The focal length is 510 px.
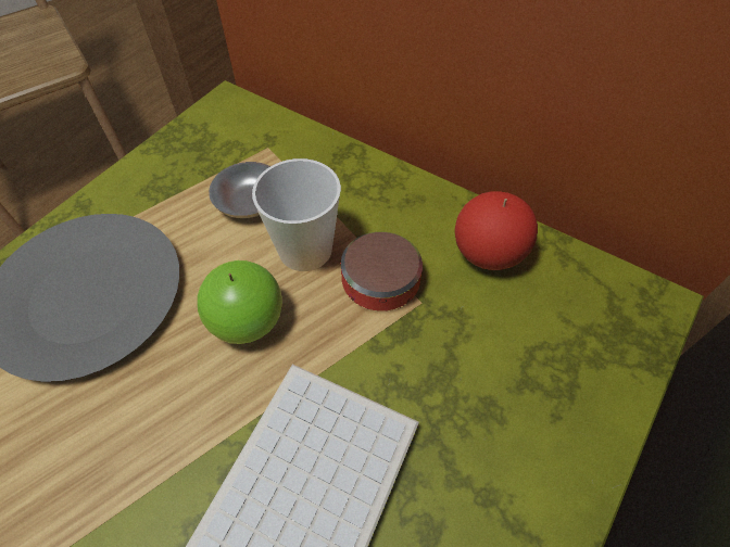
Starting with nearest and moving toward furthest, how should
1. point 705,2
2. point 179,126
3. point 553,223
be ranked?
point 705,2
point 553,223
point 179,126

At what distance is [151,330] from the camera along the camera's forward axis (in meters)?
0.507

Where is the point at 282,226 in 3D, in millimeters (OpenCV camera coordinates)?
(-78, -45, 486)

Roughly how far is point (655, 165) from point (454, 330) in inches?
9.83

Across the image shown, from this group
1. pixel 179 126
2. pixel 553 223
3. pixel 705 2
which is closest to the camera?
pixel 705 2

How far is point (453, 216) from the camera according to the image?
61.5cm

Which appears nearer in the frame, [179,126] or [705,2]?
[705,2]

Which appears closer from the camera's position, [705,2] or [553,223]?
[705,2]

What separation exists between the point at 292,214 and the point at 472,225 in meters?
0.197

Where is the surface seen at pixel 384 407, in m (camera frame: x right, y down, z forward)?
(0.017, 0.121, 0.467)

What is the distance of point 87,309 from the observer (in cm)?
53.3

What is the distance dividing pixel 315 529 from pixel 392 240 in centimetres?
28.7

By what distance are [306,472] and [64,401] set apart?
25.1 cm

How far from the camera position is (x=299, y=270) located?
1.862 feet

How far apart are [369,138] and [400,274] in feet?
0.900

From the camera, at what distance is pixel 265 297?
1.555ft

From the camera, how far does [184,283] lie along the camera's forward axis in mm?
558

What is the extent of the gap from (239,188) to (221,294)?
0.215m

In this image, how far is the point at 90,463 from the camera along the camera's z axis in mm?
447

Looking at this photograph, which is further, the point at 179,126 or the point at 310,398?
the point at 179,126

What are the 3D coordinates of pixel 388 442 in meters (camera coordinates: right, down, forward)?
(0.020, 0.146, 0.446)

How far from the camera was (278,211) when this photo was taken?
0.560 m

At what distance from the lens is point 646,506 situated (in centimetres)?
48.4
